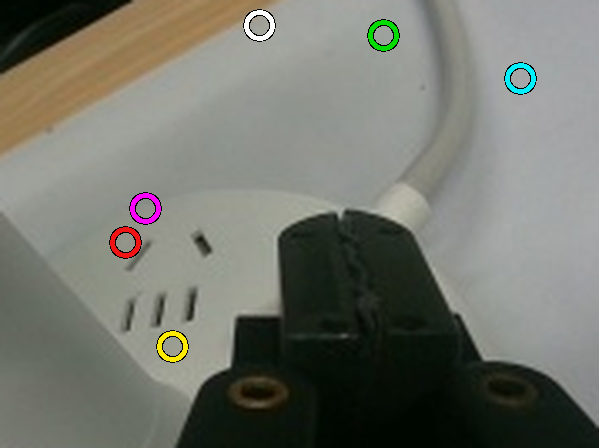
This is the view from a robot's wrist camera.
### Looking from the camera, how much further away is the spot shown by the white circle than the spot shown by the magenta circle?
From the camera, the spot shown by the white circle is more distant than the spot shown by the magenta circle by 92 mm.

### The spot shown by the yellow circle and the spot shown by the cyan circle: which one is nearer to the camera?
When the spot shown by the yellow circle and the spot shown by the cyan circle are compared by distance to the camera, the closer is the spot shown by the yellow circle.

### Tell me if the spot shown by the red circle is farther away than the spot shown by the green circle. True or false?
False

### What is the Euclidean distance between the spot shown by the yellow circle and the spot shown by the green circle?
distance from the spot shown by the yellow circle to the spot shown by the green circle is roughly 129 mm

